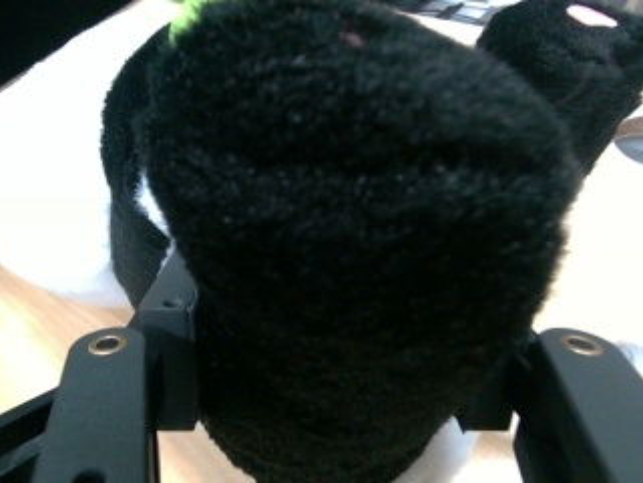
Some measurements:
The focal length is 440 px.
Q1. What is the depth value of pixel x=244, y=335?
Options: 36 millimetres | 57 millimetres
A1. 57 millimetres

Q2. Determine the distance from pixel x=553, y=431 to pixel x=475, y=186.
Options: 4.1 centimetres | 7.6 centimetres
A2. 4.1 centimetres

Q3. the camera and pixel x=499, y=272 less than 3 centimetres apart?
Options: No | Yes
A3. No

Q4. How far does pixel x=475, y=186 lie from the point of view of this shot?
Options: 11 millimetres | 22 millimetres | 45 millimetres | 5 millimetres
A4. 45 millimetres

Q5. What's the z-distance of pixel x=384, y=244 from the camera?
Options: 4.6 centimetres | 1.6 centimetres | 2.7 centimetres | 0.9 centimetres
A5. 4.6 centimetres

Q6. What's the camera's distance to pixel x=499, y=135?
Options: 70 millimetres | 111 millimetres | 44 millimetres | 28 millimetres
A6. 44 millimetres

